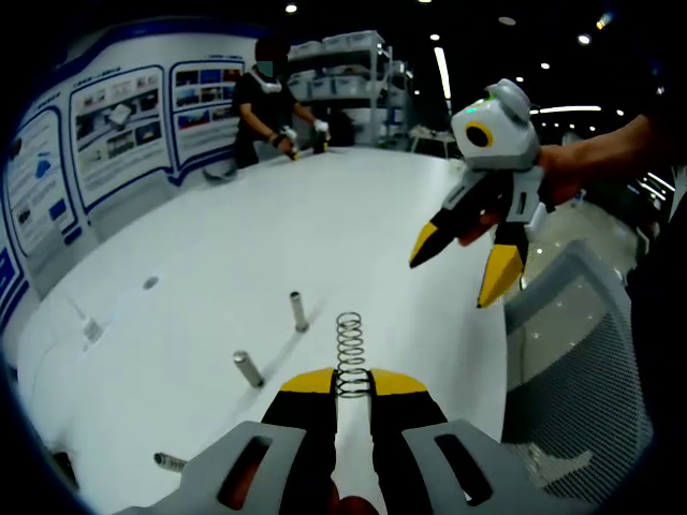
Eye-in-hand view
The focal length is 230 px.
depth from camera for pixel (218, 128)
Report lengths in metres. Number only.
1.791
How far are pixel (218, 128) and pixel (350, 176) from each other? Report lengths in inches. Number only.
77.2
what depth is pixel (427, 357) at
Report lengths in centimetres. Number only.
23.5
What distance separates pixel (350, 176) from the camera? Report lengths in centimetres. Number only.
85.4
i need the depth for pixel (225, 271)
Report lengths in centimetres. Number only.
36.1
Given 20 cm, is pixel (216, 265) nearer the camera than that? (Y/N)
N.
